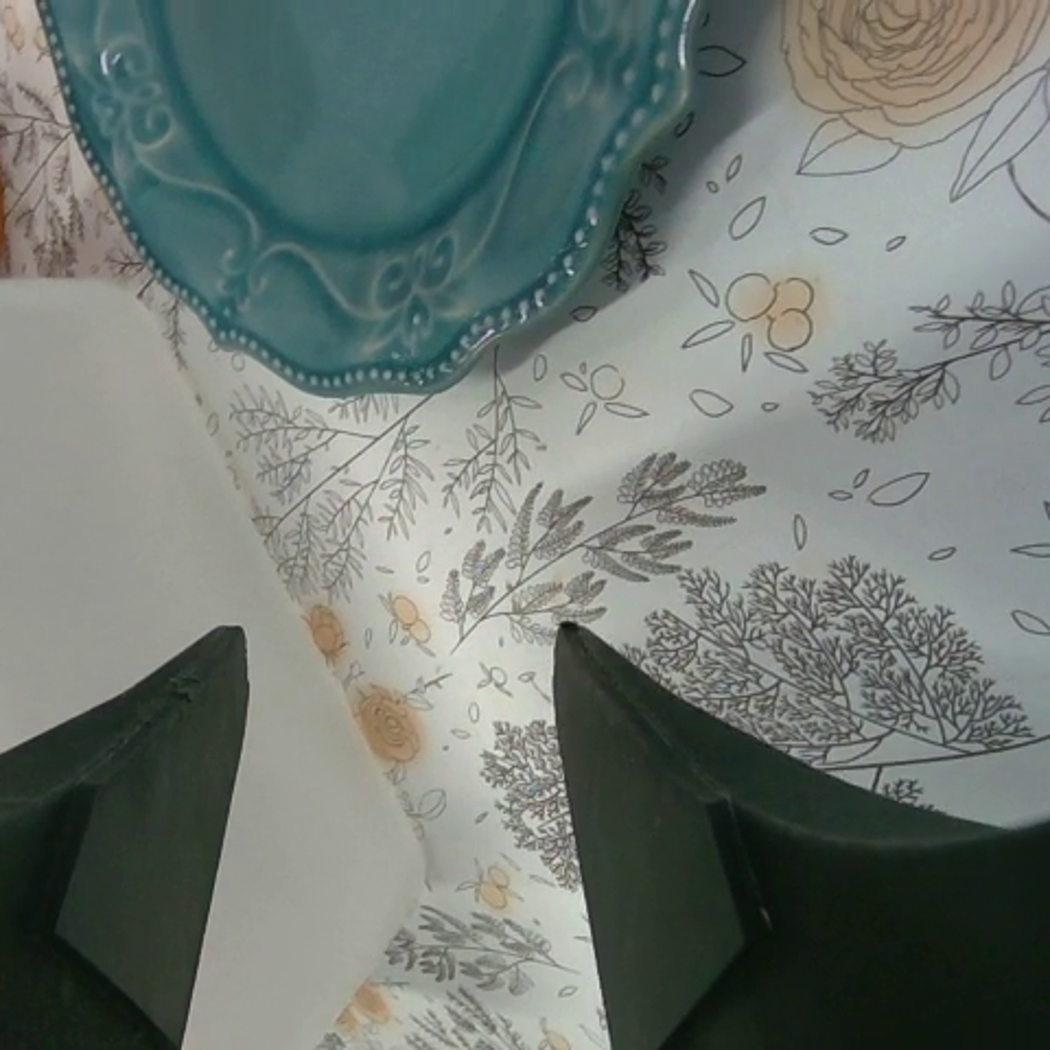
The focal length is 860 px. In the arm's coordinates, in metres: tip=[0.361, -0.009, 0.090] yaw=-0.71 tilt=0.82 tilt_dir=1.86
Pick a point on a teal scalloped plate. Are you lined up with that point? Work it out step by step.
Teal scalloped plate: at (370, 184)
Where the gripper would land if it went straight down: (622, 508)
Error right in the picture ≈ -0.068 m
Error up in the picture ≈ 0.067 m
Picture right, in the arm's axes = (cos(yaw), sin(yaw)) = (cos(-0.71), sin(-0.71)) = (0.758, -0.652)
Picture up, in the arm's axes = (-sin(yaw), cos(yaw)) = (0.652, 0.758)
Move = error right × picture right + error up × picture up = -0.068 × (0.758, -0.652) + 0.067 × (0.652, 0.758) = (-0.008, 0.095) m
Target = tip + move = (0.361, -0.009) + (-0.008, 0.095) = (0.353, 0.086) m
Distance to move = √((-0.008)² + 0.095²) = 0.095 m
Lined up (within 0.02 m)? 0.095 ≥ 0.02, so no
